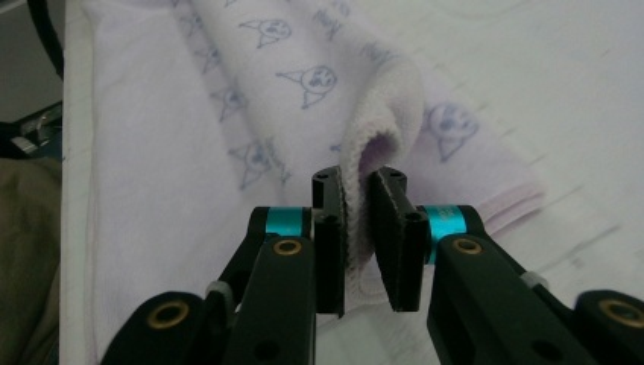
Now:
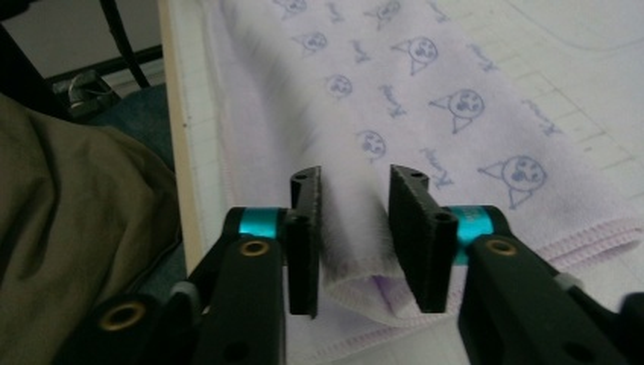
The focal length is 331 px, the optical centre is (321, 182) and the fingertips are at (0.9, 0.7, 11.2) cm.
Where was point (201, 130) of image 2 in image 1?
[78, 161]
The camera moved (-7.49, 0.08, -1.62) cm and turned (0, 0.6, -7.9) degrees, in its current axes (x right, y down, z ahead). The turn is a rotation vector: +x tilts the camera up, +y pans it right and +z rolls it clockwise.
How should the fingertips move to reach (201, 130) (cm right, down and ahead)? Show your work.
Match in image 1: (78, 161)
Lens distortion: small
Without the rotation = (78, 161) rotated by (0, -0.6, 7.9) degrees = (78, 127)
Parallax in x = 78 - 201 = -123 px
Pixels from centre = 78 - 321 = -243 px
Depth = (focal length · move right - pixels from centre · move ahead) / parallax = (331 · (-7.49) - (-243) · (-1.62)) / (-123) = (-2479.19 - 393.66) / (-123) = -2872.85 / (-123) = 23.4 cm
Right of the camera = (x - centre x) · depth / focal length = (201 - 321) · 23.4 / 331 = -8.5 cm
Down from the camera = (y - centre y) · depth / focal length = (130 - 182) · 23.4 / 331 = -3.7 cm
Offset = (right, down, depth) - fingertips = (-8.5, -3.7, 23.4) - (0.9, 0.7, 11.2) = (-9.4, -4.4, 12.2) cm
Between the fingers? no
